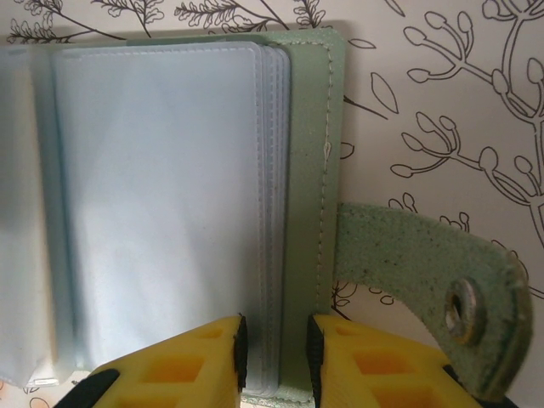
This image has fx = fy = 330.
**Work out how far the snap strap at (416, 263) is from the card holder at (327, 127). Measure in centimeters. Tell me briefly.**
That's roughly 3.9cm.

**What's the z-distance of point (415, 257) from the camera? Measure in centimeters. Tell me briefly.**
7.8cm from the camera.

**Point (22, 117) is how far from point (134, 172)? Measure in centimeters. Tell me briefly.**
Roughly 3.7cm in a straight line.

